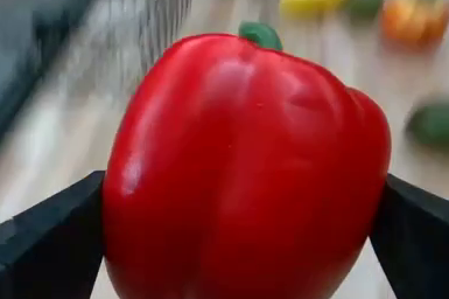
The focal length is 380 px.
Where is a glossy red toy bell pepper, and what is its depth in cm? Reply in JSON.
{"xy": [247, 176], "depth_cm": 8.3}
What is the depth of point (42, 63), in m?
0.60
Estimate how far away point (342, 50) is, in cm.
52.2
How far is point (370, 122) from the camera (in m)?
0.09
